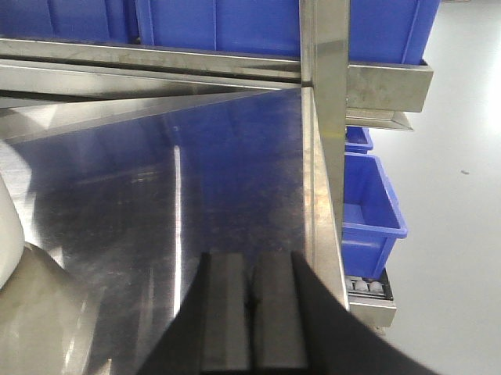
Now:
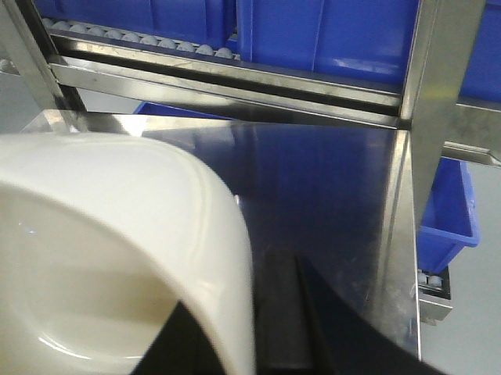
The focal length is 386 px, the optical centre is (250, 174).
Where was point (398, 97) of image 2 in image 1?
[298, 64]
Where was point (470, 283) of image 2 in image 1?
[414, 292]
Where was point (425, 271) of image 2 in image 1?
[365, 279]
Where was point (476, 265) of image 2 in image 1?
[416, 273]
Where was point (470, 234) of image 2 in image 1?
[398, 226]
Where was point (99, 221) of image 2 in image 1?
out of view
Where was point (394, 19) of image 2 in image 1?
out of view
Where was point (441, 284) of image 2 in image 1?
[382, 290]
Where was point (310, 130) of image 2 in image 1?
[218, 98]
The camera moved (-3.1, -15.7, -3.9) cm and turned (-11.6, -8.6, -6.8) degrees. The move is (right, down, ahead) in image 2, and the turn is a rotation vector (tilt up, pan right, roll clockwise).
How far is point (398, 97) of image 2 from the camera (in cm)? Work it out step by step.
Same point in image 1: (298, 64)
Lens distortion: small
Without the rotation = (298, 64) rotated by (11.6, 8.6, 6.8) degrees = (385, -21)
Parallax in y = -21 - 97 = -118 px
Pixels from centre = -21 - 174 = -195 px
Depth = (focal length * move down - pixels from centre * move ahead) / parallax = (386 * (-15.7) - (-195) * (-3.9)) / (-118) = (-6060.2 - 760.5) / (-118) = -6820.7 / (-118) = 57.8 cm
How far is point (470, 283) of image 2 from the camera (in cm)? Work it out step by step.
Same point in image 1: (414, 292)
Lens distortion: small
Without the rotation = (414, 292) rotated by (11.6, 8.6, 6.8) degrees = (466, 238)
Parallax in y = 238 - 283 = -45 px
Pixels from centre = 238 - 174 = 64 px
Depth = (focal length * move down - pixels from centre * move ahead) / parallax = (386 * (-15.7) - 64 * (-3.9)) / (-45) = (-6060.2 - (-249.6)) / (-45) = -5810.6 / (-45) = 129.1 cm
